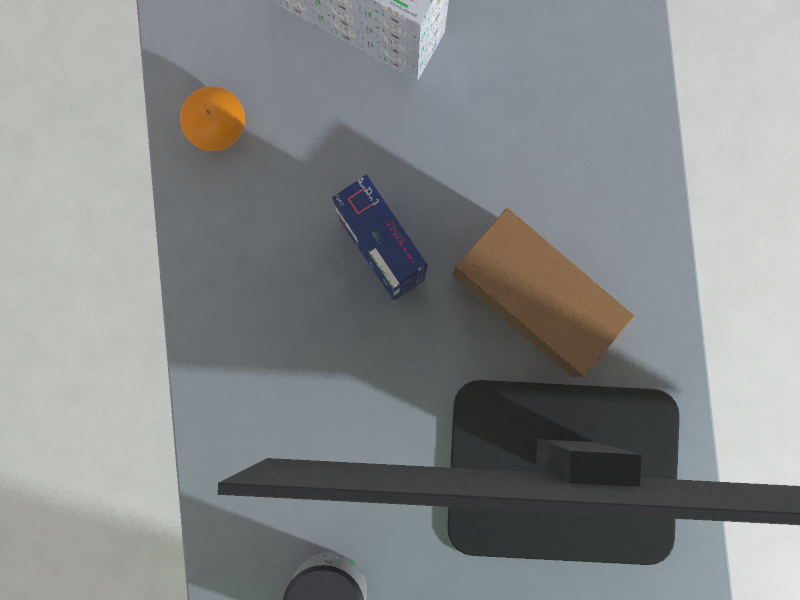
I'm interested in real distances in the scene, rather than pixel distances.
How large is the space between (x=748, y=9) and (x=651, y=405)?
1.186 m

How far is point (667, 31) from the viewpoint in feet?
4.613

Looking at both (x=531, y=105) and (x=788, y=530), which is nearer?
(x=531, y=105)

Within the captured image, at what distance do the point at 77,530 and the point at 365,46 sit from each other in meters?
1.210

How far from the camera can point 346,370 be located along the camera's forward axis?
4.541 ft

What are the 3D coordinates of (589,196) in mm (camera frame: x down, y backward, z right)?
(-102, -1395, 187)

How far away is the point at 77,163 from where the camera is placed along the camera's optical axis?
233.1cm

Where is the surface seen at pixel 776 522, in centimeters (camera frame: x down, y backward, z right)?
(14.5, -92.2, 24.6)

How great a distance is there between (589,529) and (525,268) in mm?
267

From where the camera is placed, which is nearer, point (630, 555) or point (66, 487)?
point (630, 555)

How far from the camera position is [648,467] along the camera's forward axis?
1.368 metres

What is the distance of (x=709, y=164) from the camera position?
2331 mm

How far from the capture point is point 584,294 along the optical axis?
1301mm

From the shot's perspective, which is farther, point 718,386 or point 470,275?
point 718,386

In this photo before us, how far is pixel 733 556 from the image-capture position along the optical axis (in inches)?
90.13

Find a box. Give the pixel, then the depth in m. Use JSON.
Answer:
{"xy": [542, 294], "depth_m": 1.301}

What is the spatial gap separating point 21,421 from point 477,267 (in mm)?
1236

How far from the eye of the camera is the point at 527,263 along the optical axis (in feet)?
4.273
